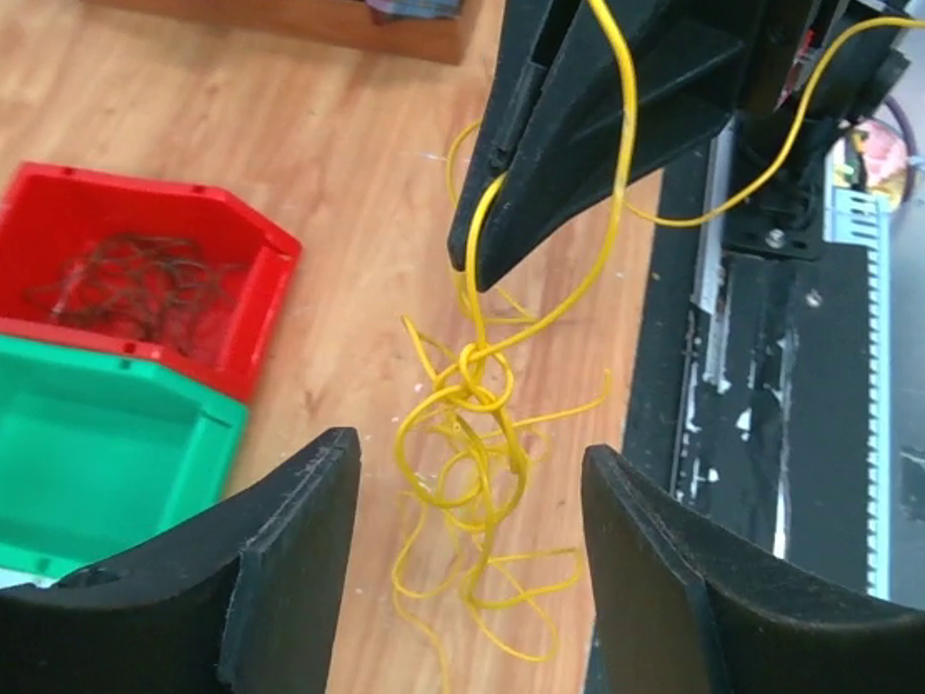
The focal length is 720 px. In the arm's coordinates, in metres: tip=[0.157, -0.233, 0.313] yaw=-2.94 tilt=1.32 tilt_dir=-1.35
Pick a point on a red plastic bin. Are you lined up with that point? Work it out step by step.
Red plastic bin: pixel (59, 287)
Spot straight below the gripper: (494, 617)
Offset right in the image ~ -0.300 m
Offset up in the image ~ 0.204 m
Image right, in the arm's axes = (cos(yaw), sin(yaw)) = (cos(-2.94), sin(-2.94)) = (-0.980, -0.200)
Image up, in the arm's axes = (-sin(yaw), cos(yaw)) = (0.200, -0.980)
Move = offset right * image right + offset up * image up = -0.300 * (-0.980, -0.200) + 0.204 * (0.200, -0.980) = (0.335, -0.140) m
Target = tip + move = (0.157, -0.233) + (0.335, -0.140) = (0.492, -0.373) m
Distance to move = sqrt(0.335**2 + (-0.140)**2) = 0.363 m
Lined up (within 0.02 m)? 0.363 >= 0.02, so no
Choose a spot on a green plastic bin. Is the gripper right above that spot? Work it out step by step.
Green plastic bin: pixel (49, 451)
Spot straight below the gripper: (494, 617)
Offset right in the image ~ -0.289 m
Offset up in the image ~ 0.095 m
Image right, in the arm's axes = (cos(yaw), sin(yaw)) = (cos(-2.94), sin(-2.94)) = (-0.980, -0.200)
Image up, in the arm's axes = (-sin(yaw), cos(yaw)) = (0.200, -0.980)
Move = offset right * image right + offset up * image up = -0.289 * (-0.980, -0.200) + 0.095 * (0.200, -0.980) = (0.302, -0.035) m
Target = tip + move = (0.157, -0.233) + (0.302, -0.035) = (0.459, -0.268) m
Distance to move = sqrt(0.302**2 + (-0.035)**2) = 0.304 m
Lined up (within 0.02 m)? 0.304 >= 0.02, so no
